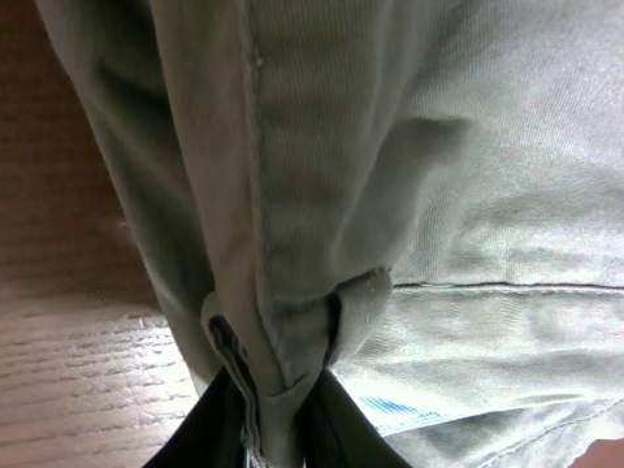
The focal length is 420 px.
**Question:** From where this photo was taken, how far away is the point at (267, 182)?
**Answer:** Roughly 8.2 centimeters

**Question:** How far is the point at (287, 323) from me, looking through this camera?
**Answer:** Roughly 8.4 centimeters

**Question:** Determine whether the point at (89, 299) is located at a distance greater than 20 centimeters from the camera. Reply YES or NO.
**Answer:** NO

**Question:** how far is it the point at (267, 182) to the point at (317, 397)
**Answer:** Roughly 4.2 centimeters

